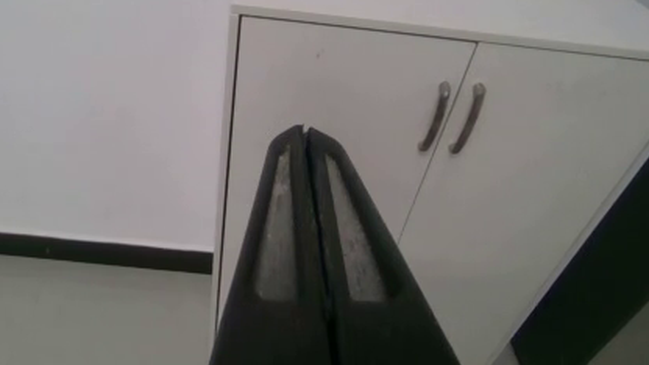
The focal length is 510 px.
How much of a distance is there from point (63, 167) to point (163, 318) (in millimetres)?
400

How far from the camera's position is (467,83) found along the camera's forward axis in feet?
1.947

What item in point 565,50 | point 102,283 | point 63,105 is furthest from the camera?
point 102,283

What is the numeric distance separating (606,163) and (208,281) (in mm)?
863

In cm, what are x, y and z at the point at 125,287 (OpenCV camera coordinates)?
(-46.7, 24.7, 114.8)

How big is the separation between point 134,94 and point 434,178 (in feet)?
1.811

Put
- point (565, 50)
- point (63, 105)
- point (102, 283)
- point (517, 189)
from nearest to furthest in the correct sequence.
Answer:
point (565, 50)
point (517, 189)
point (63, 105)
point (102, 283)

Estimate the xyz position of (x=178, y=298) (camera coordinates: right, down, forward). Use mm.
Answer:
(-342, 270, 1157)

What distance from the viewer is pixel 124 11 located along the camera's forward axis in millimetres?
792

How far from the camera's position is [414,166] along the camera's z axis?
0.670 m

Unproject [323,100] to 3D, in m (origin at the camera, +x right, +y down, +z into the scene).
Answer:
(-0.003, -0.094, 0.584)

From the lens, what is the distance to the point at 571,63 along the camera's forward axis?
58.9cm

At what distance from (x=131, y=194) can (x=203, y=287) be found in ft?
0.969

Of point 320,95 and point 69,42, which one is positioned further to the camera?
point 69,42

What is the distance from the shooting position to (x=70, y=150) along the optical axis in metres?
0.964

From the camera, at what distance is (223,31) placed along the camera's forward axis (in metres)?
0.824

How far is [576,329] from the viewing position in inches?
39.86

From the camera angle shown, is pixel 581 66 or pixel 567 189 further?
pixel 567 189

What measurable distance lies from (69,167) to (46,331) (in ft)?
1.192

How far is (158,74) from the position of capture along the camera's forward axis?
0.871 meters

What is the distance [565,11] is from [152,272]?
39.00 inches

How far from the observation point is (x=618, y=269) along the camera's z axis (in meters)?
0.925

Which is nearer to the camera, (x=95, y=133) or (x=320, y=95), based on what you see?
(x=320, y=95)
